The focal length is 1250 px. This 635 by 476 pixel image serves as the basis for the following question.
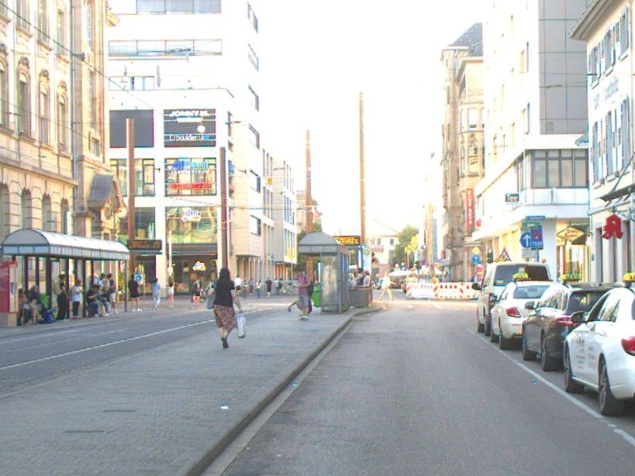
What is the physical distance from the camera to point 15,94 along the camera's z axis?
5730 centimetres

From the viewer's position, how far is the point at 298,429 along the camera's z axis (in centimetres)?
1291

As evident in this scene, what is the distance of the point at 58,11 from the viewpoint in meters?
64.6

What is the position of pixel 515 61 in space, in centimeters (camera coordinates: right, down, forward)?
(1175, -998, 7389)

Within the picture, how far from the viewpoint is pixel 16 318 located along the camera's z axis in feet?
134

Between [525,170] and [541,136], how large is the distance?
1.74 meters

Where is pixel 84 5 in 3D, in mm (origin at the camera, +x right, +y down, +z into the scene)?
(-12235, -11653, 67553)

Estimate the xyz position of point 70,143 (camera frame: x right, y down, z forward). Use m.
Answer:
(-12.79, -4.64, 66.49)

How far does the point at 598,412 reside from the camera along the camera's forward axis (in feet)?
47.2

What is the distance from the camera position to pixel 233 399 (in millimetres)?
14683

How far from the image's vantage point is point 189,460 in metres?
9.86

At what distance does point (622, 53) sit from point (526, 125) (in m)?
28.1

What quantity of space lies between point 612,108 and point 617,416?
28961 mm

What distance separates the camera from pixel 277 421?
13.8 metres

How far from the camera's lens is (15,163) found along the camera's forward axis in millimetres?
56678

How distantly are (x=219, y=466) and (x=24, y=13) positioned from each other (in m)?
52.0

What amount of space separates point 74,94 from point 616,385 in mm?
56445
